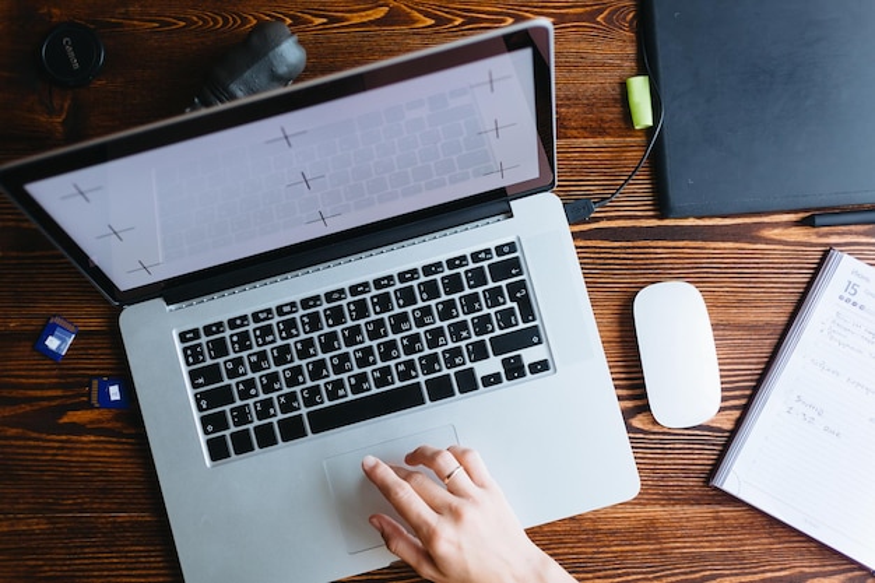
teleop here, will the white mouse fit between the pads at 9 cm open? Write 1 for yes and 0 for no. 1
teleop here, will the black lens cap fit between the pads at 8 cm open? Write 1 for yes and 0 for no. 1
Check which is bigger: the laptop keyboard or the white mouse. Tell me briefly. Larger one: the laptop keyboard.
